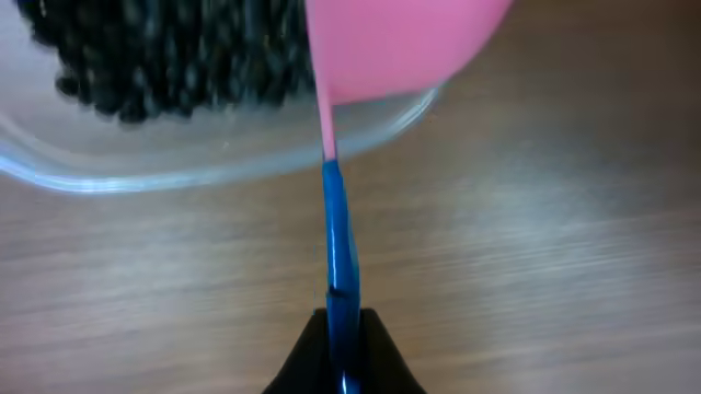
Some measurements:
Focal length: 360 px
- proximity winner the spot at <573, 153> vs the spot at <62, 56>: the spot at <62, 56>
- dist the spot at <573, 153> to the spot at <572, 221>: 48mm
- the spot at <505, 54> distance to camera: 173mm
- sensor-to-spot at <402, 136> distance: 191mm
